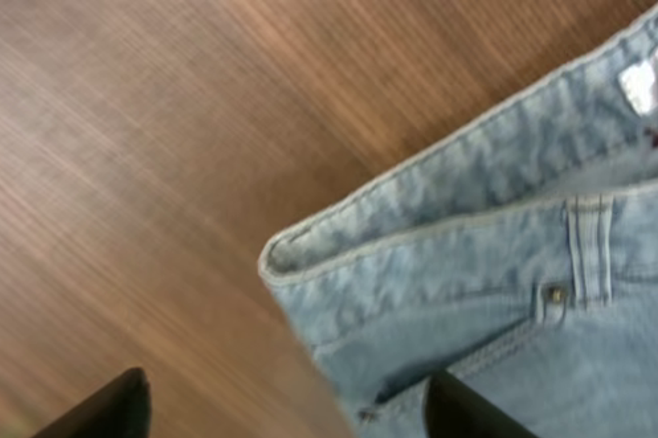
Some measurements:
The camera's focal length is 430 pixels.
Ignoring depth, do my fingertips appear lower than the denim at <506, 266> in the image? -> Yes.
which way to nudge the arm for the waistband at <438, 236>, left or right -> right
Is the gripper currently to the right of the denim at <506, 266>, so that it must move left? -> No.
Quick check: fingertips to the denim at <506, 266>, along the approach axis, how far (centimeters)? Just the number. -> 7.6
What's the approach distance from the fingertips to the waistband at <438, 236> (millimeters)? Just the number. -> 76
